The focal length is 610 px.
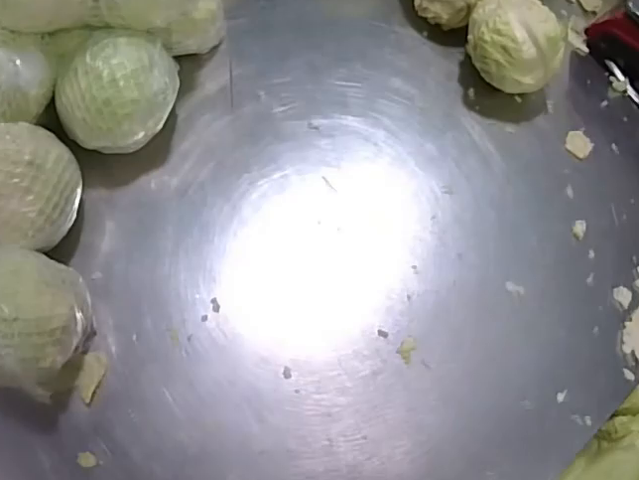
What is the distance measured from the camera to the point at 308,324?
1.897 ft

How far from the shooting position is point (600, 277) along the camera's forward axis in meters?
0.62

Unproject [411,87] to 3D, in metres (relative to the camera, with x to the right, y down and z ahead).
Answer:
(0.108, -0.176, 0.688)

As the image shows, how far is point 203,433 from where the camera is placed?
1.759ft

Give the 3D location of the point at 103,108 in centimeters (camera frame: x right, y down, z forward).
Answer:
(-19.9, -12.4, 53.3)

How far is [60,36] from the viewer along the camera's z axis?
1.799 ft

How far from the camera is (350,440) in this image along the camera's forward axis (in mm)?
541

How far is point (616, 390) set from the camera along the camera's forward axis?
58.0cm

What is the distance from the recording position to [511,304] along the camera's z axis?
604 millimetres

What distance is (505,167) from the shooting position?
2.165 feet

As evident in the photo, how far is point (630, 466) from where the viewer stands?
0.75m
